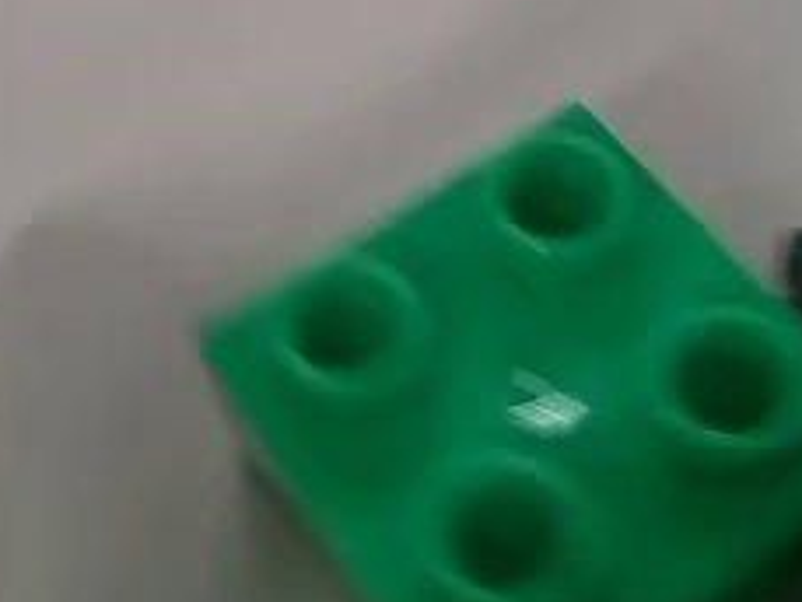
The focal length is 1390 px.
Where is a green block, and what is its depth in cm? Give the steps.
Pixel: (534, 411)
Opposite edges: (339, 566), (741, 269)
Size in pixels = sqrt((741 - 339)^2 + (566 - 269)^2) = 500 px
Real size: about 3.0 cm
Distance = focal length * real size / size in pixels = 1390 * 3.0 / 500 = 8.3 cm
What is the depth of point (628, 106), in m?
0.113
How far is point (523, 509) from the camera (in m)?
0.077
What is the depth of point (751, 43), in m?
0.115
